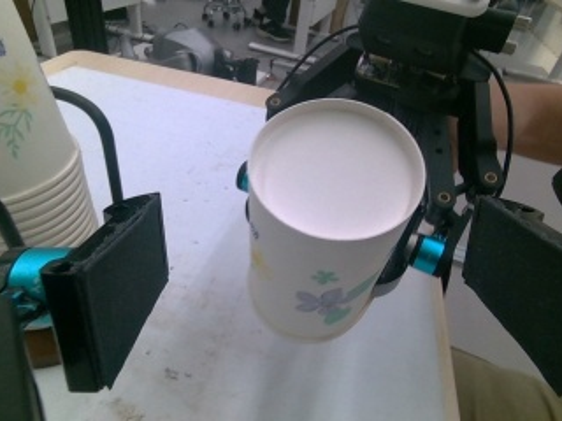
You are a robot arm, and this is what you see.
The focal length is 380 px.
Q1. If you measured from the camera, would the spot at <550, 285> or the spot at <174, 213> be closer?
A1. The spot at <550, 285>

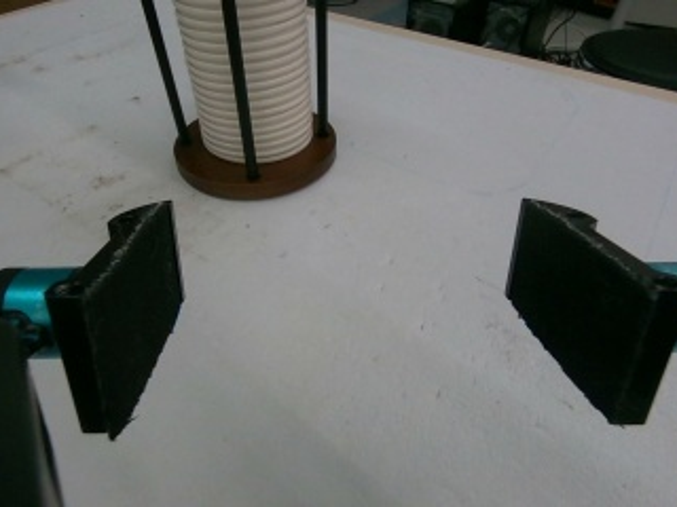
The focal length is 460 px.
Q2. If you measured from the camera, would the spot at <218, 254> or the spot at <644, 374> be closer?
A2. The spot at <644, 374>

